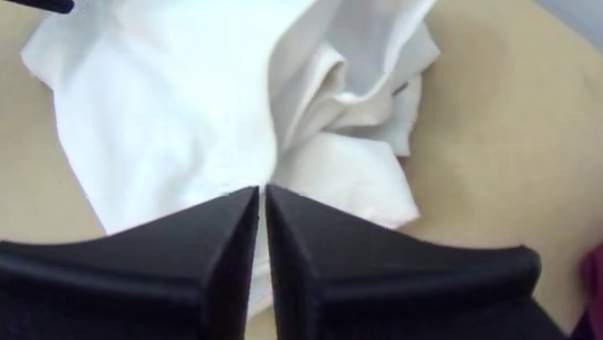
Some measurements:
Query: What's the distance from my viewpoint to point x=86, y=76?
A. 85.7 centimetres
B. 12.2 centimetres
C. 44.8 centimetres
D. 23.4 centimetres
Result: D.
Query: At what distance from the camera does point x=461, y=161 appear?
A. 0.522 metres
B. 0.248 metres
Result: B.
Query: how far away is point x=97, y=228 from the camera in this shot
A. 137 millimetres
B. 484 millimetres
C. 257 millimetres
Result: C.
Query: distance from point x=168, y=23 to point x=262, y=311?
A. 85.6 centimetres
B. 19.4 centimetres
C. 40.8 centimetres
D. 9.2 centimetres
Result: B.
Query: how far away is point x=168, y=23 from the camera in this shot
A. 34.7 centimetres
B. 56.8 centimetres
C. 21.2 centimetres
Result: C.
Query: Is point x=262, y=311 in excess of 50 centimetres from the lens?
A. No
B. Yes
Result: A.
